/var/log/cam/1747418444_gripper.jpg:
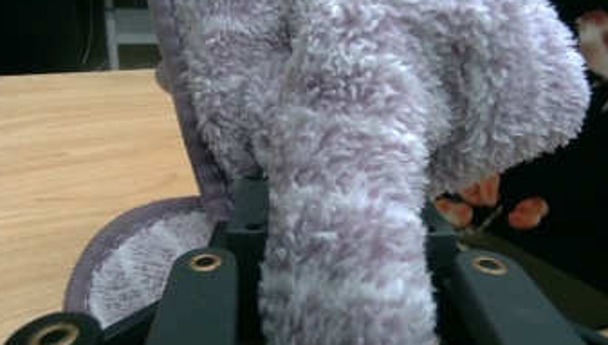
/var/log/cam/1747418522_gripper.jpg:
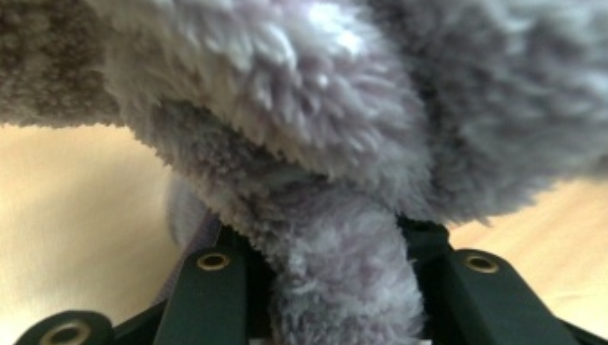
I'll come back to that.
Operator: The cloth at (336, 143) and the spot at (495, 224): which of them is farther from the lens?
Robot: It's the spot at (495, 224).
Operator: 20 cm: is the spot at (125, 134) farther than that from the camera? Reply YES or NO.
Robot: NO
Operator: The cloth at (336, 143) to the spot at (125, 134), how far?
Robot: Straight line: 11.6 cm.
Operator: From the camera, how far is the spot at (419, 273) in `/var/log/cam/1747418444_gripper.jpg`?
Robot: It's roughly 6.8 cm from the lens.
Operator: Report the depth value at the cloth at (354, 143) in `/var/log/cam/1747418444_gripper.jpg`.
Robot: 7.4 cm, roughly.
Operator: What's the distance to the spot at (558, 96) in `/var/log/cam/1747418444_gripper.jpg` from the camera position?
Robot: Roughly 8.2 cm.
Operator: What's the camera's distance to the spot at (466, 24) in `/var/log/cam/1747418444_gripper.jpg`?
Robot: 7.8 cm, roughly.
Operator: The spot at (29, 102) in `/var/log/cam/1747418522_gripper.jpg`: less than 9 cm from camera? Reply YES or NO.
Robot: YES
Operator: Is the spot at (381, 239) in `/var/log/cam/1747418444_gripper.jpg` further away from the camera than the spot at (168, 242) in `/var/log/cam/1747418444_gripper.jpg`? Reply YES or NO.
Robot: NO
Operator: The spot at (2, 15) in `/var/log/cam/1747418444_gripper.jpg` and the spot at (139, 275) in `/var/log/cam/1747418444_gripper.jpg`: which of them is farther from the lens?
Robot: The more distant is the spot at (2, 15) in `/var/log/cam/1747418444_gripper.jpg`.
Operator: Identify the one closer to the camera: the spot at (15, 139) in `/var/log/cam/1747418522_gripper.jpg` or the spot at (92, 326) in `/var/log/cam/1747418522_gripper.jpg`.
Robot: The spot at (92, 326) in `/var/log/cam/1747418522_gripper.jpg`, it seems.
